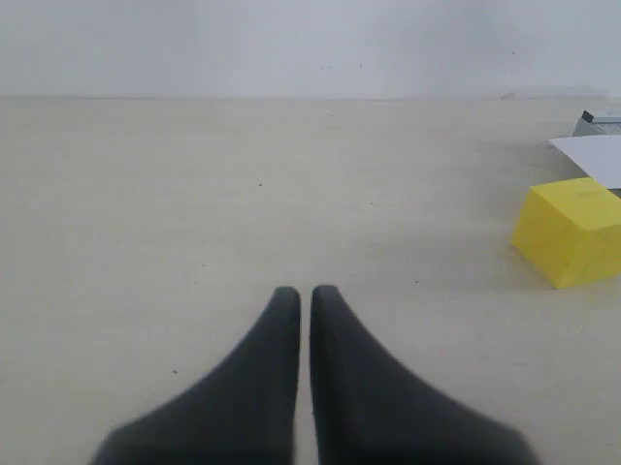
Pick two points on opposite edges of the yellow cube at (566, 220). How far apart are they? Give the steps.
Real size: about 8.6 cm
Edges: (566, 180), (566, 287)
Size in pixels = 287 - 180 = 107 px
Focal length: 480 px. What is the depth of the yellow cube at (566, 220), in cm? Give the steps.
Depth = focal length * real size / size in pixels = 480 * 8.6 / 107 = 38.6 cm
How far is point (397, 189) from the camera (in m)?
0.498
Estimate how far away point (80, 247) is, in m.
0.406
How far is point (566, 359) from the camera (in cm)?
32.9
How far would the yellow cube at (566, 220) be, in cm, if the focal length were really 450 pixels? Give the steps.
Depth = focal length * real size / size in pixels = 450 * 8.6 / 107 = 36.2 cm
